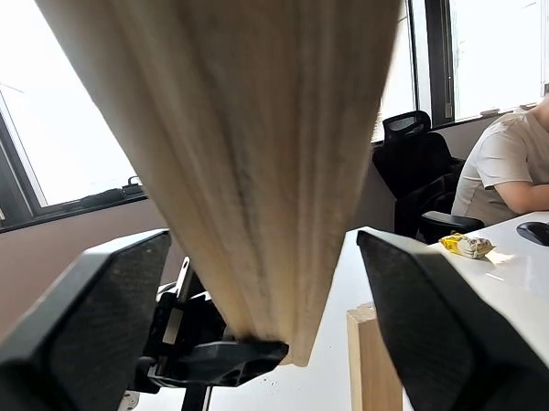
<question>Is the spot at pixel (183, 342) nearer than 10 centimeters to the camera or not?
[A] Yes [B] No</question>
<answer>[B]</answer>
<question>The spot at pixel (496, 271) — depth?
[A] 126.0 centimeters [B] 12.7 centimeters [C] 58.6 centimeters [D] 27.3 centimeters</question>
<answer>[C]</answer>
<question>Of the spot at pixel (338, 234) and the spot at pixel (546, 327), which lies nearer to the camera?
[A] the spot at pixel (338, 234) [B] the spot at pixel (546, 327)</question>
<answer>[A]</answer>
<question>Report the point-to-point distance between the spot at pixel (183, 342) and the spot at pixel (441, 339).
[A] 14.1 centimeters [B] 8.3 centimeters [C] 4.9 centimeters</question>
<answer>[A]</answer>
<question>Depth to the spot at pixel (441, 339), please.
[A] 3.0 centimeters [B] 1.6 centimeters [C] 11.1 centimeters [D] 5.8 centimeters</question>
<answer>[D]</answer>
<question>Tell me how far into the scene the spot at pixel (526, 154) sits, measured from the camera.
[A] 274.7 centimeters [B] 158.8 centimeters [C] 475.1 centimeters [D] 91.8 centimeters</question>
<answer>[D]</answer>
<question>Straight-line distance, the spot at pixel (338, 234) to the spot at pixel (546, 327)?
[A] 56.4 centimeters [B] 35.2 centimeters [C] 22.0 centimeters [D] 13.7 centimeters</question>
<answer>[A]</answer>
<question>Estimate the camera's range to the spot at pixel (400, 308).
[A] 12.2 centimeters [B] 7.3 centimeters</question>
<answer>[B]</answer>
